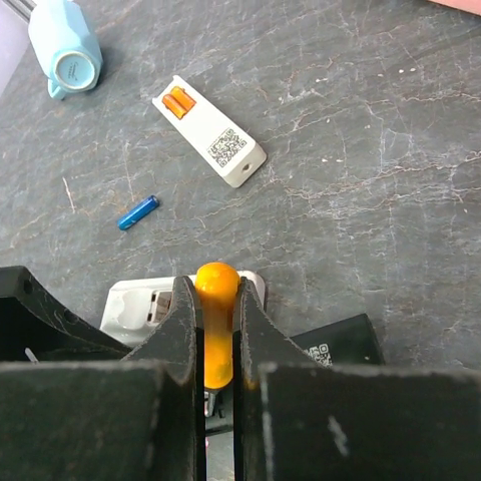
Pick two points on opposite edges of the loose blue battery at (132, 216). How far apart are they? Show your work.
Actual span ≈ 4.3 cm
Endpoints: (119, 227), (157, 198)
Span in pixels = √((157 - 119)² + (227 - 198)²) = 48 px
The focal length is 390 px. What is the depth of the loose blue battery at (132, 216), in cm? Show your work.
Depth = focal length · actual span / span in pixels = 390 · 4.3 / 48 = 34.9 cm
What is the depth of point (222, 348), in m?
0.139
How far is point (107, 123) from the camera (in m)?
0.445
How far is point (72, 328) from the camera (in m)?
0.213
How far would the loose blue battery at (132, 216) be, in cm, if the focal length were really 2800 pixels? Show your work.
Depth = focal length · actual span / span in pixels = 2800 · 4.3 / 48 = 250.8 cm
